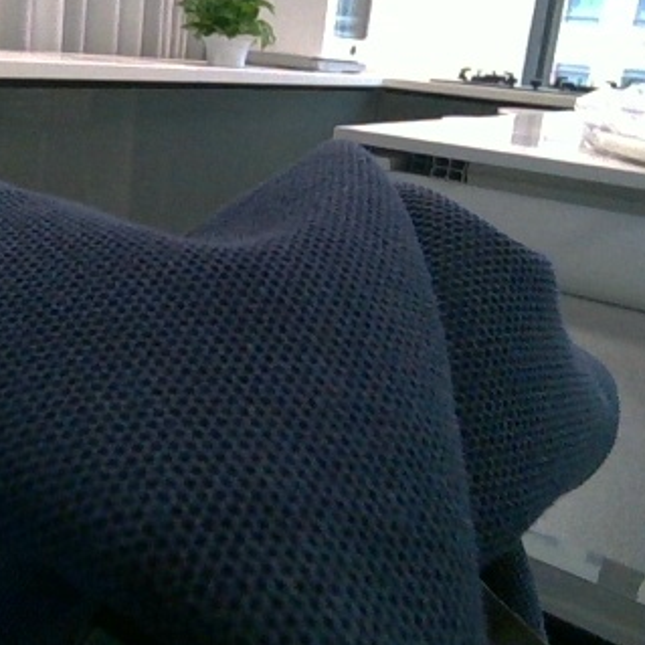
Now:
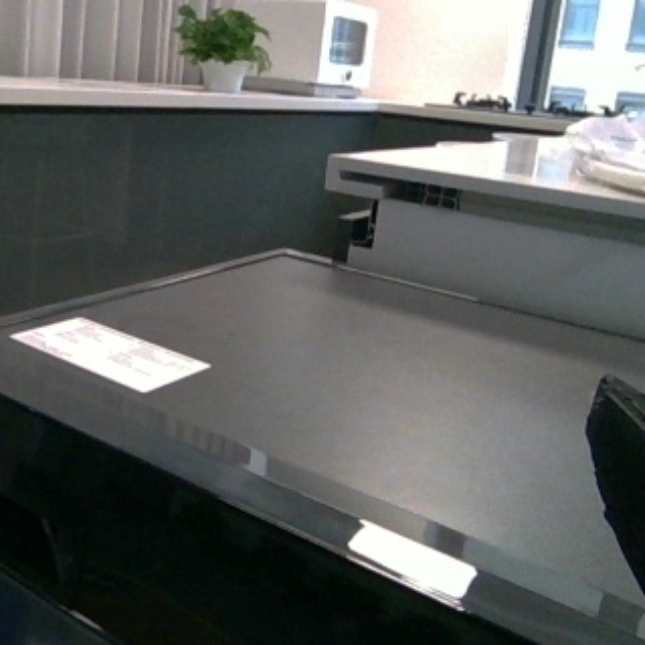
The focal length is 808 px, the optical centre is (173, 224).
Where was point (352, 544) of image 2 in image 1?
hidden
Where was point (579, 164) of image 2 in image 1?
[589, 137]
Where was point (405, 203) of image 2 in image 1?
[412, 175]
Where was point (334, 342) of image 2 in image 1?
hidden
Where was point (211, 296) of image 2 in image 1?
hidden
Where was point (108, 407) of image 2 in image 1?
hidden
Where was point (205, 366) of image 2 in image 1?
hidden
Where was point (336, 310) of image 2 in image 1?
hidden
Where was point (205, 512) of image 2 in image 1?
hidden
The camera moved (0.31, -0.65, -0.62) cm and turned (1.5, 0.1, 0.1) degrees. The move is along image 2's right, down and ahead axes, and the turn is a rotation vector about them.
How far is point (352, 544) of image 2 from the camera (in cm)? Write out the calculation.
In image 1: hidden, so can't triangulate
Depth: about 33.2 cm
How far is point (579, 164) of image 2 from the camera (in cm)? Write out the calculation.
In image 1: (589, 137)
Lens distortion: small
Without the rotation = (589, 137) rotated by (-1.5, -0.1, -0.1) degrees = (586, 158)
Shift in x = 586 - 579 = 7 px, too small to triangulate
Depth: about 86.6 cm
